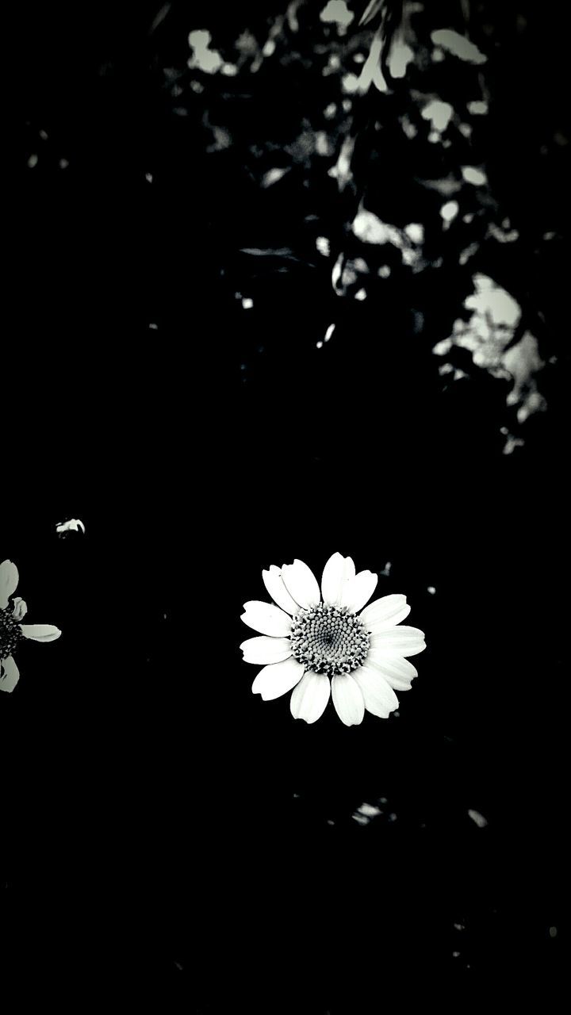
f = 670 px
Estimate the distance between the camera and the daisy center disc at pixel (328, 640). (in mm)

143 millimeters

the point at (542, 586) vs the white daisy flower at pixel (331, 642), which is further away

The point at (542, 586)

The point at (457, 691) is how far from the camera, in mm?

161 millimeters

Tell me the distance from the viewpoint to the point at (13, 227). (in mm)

156 millimeters

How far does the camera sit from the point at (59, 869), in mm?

139 millimeters

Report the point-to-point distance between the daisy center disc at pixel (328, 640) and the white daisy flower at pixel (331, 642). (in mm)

1 millimeter

